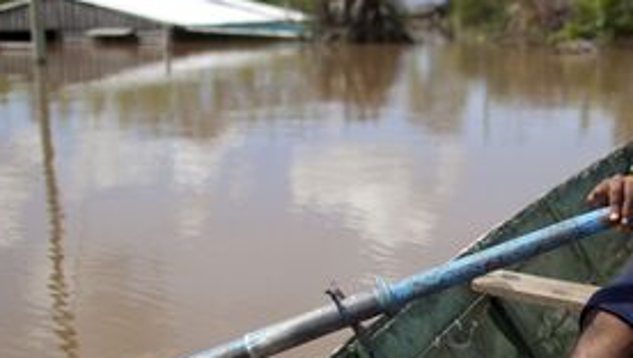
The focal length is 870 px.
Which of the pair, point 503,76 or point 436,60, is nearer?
point 503,76

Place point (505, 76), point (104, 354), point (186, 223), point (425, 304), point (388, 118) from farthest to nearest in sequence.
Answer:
point (505, 76) > point (388, 118) > point (186, 223) > point (104, 354) > point (425, 304)

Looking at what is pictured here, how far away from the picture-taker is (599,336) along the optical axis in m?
2.38

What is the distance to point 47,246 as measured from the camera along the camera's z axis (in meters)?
7.42

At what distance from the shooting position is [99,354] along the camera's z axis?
527 centimetres

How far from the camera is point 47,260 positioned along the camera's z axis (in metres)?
7.06

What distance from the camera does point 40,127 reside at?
13.8m

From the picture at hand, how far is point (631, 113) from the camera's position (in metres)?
15.2

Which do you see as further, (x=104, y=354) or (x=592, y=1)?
(x=592, y=1)

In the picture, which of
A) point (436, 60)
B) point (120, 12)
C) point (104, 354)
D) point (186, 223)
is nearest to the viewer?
point (104, 354)

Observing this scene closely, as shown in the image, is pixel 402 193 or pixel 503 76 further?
pixel 503 76

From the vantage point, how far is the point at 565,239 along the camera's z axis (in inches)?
113

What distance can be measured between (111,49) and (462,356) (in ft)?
109

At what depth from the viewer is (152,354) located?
5264mm

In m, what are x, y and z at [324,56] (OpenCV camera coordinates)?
(0.36, -4.46, 31.84)

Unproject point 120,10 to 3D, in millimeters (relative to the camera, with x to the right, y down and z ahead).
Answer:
(-7413, -6485, 34672)

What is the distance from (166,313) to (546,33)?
34136 millimetres

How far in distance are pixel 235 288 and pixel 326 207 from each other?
2.32 meters

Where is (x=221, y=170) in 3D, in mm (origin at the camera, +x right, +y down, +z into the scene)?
(-1081, -94, 10358)

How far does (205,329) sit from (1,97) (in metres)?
13.8

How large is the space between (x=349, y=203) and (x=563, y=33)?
30.0 metres

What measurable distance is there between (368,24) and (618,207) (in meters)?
36.6

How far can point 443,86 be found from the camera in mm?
20510
